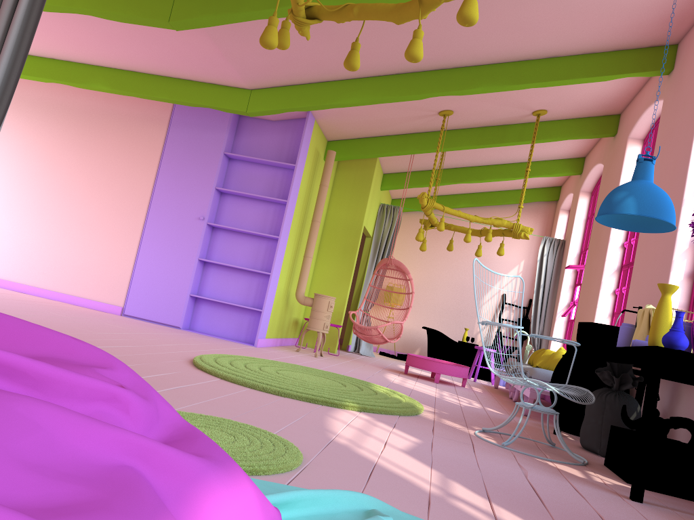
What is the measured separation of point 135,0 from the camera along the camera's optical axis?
500 centimetres

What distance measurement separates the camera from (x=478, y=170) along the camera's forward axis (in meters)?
10.5

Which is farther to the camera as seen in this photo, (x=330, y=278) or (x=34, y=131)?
(x=330, y=278)

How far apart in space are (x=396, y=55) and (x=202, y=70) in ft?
7.11

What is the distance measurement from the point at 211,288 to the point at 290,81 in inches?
111

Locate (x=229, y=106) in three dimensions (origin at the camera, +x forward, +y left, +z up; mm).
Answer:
(6964, 1363, 1859)

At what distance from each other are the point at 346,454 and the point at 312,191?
242 inches

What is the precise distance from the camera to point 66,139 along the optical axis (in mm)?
8135

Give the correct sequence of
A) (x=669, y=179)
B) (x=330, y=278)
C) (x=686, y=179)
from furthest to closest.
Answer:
(x=330, y=278) → (x=669, y=179) → (x=686, y=179)

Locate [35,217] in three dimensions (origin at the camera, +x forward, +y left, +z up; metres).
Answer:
(8.07, 4.18, 0.67)

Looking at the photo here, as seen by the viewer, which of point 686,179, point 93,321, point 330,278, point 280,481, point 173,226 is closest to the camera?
point 280,481

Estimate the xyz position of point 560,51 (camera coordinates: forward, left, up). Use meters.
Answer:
(6.33, -2.24, 2.27)

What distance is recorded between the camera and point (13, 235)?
318 inches

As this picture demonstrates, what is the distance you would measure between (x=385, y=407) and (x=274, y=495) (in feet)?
8.62

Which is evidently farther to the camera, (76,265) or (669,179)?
(76,265)

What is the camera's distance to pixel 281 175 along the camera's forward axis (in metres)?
7.86

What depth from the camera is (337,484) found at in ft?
7.36

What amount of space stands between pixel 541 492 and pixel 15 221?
7.72 m

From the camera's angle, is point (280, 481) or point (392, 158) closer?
point (280, 481)

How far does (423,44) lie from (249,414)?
4.38 m

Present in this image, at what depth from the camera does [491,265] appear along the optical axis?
40.9ft

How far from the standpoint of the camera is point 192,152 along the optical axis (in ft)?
25.6

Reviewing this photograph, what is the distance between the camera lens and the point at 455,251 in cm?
1260
